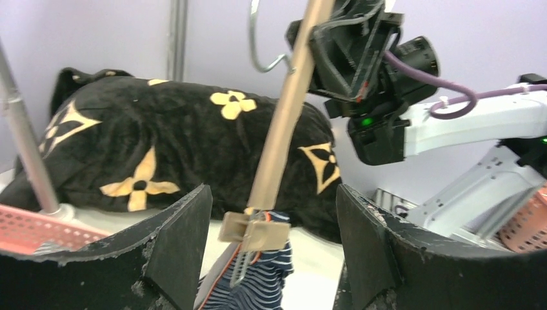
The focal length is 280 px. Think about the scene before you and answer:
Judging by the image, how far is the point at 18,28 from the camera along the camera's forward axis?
1.648 feet

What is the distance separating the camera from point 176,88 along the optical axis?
23.14 inches

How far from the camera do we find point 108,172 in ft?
1.63

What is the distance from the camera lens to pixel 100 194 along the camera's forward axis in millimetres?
505

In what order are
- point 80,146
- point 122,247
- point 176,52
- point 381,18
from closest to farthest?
point 122,247 < point 381,18 < point 80,146 < point 176,52

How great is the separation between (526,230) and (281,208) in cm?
64.3

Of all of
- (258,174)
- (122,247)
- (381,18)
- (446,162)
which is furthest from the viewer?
(446,162)

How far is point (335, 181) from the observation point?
1.900ft

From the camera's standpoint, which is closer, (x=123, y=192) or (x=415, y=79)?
(x=415, y=79)

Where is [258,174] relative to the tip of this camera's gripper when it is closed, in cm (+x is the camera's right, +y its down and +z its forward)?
(-1.1, -0.6, 3.8)

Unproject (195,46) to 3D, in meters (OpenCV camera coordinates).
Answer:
(-0.255, -0.340, 0.861)

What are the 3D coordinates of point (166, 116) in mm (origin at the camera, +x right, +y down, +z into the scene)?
(-211, -74, 523)

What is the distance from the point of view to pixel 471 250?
0.06 meters

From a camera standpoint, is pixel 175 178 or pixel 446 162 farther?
pixel 446 162

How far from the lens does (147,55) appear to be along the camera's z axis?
801 mm

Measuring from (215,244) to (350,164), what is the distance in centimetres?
47.7

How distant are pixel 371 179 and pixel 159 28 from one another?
765mm

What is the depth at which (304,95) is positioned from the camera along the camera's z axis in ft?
0.65

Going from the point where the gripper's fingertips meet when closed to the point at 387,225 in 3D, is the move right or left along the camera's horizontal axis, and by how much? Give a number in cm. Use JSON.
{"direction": "right", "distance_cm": 3.7}

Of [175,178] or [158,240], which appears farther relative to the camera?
[175,178]

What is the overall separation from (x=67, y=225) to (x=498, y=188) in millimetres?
645

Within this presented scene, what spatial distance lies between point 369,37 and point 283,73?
22.41 inches

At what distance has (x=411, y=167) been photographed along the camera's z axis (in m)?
0.78

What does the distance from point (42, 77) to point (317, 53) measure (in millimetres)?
638

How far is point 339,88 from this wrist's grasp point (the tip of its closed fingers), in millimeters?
133

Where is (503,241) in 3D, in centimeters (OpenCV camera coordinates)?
(61.9, 23.6, 75.7)

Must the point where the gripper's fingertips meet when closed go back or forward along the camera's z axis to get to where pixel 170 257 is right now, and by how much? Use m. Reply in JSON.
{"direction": "back", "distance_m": 0.060}
